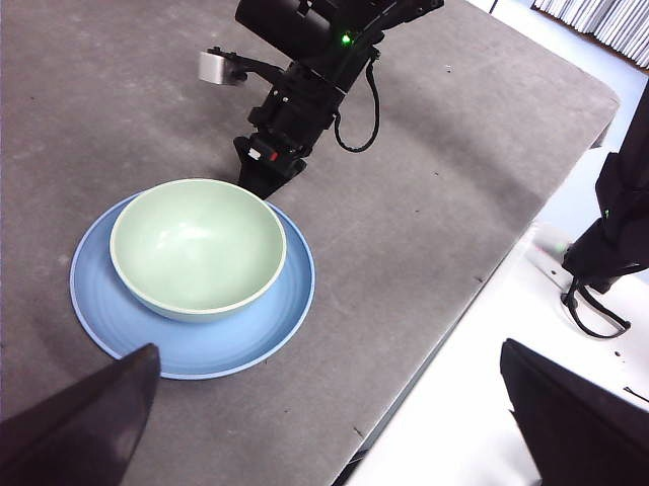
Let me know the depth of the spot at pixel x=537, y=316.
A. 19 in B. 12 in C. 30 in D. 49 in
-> A
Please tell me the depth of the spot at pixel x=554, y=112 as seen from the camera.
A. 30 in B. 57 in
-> A
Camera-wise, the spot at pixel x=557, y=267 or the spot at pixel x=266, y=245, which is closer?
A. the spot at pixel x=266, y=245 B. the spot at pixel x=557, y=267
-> A
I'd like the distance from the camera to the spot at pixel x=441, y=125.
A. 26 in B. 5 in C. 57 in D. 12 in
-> A
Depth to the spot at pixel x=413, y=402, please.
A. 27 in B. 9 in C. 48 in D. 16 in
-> D
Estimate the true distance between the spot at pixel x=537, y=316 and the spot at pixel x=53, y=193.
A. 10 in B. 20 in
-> B
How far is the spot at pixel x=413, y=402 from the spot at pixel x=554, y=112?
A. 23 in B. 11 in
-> A
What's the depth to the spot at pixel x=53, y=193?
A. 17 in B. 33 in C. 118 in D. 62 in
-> A
